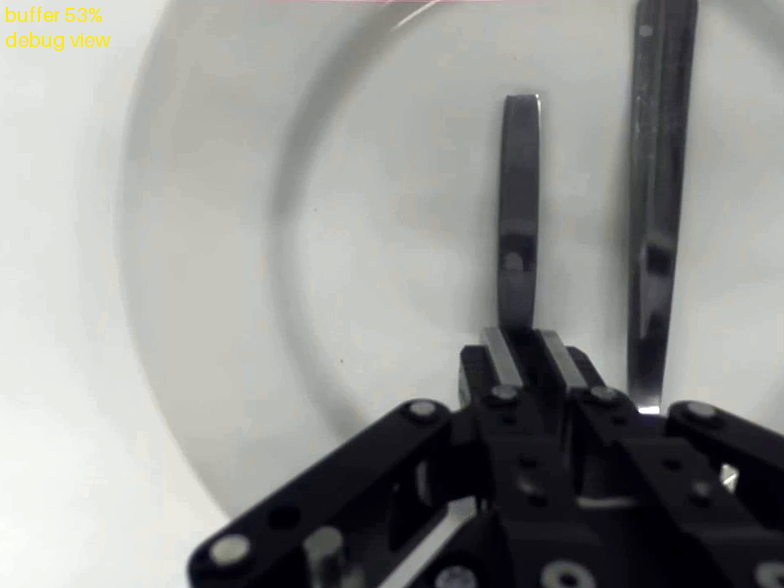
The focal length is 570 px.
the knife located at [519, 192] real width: 1.2cm
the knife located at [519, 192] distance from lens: 17.1cm
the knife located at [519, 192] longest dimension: 7.0cm
